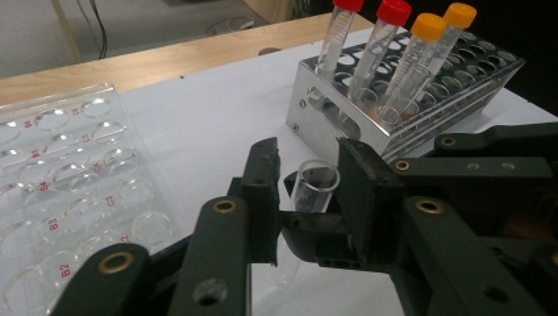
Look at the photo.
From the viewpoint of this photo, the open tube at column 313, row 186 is 0.107 metres away.
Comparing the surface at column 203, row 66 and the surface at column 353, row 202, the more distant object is the surface at column 203, row 66.
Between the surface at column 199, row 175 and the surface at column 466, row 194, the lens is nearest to the surface at column 466, row 194.
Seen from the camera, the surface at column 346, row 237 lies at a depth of 0.087 metres.
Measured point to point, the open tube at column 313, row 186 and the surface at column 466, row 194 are 0.055 metres apart.
